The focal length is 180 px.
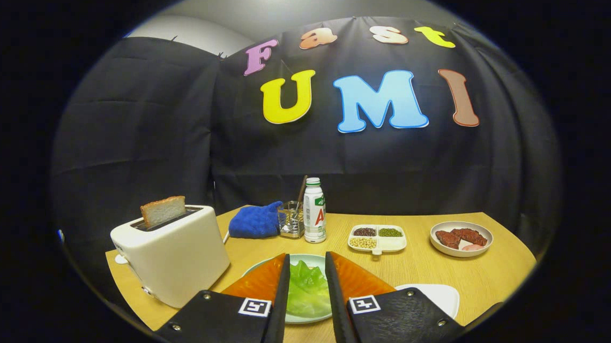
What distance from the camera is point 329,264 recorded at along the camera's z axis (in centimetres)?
11.1

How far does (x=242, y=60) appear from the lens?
91.1 cm

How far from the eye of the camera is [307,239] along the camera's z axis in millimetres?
471

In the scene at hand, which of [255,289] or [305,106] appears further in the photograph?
[305,106]

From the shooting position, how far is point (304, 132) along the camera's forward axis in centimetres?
76.0

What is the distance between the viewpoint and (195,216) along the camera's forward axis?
0.255 meters

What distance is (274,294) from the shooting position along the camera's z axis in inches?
2.84

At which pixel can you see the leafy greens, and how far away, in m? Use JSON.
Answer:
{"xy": [307, 289], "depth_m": 0.223}

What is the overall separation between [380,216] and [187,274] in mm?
647

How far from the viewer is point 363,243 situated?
40.4 centimetres

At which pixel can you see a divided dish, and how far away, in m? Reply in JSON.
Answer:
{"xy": [378, 239], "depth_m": 0.416}

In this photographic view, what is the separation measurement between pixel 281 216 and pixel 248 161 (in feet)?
1.659

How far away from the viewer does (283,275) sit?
0.312 ft

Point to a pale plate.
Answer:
(302, 319)

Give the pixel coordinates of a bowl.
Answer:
(461, 239)

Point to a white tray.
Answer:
(439,295)

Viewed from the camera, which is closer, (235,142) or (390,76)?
(390,76)

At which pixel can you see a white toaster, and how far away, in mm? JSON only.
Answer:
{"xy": [173, 257], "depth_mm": 171}

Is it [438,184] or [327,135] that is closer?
[438,184]

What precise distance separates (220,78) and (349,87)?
3.064 ft

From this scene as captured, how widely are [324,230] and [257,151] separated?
594 millimetres

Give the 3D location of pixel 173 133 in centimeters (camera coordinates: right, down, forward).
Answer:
(-76.1, -27.4, 78.9)

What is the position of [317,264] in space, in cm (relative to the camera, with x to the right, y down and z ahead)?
(2.4, 22.0, 31.8)
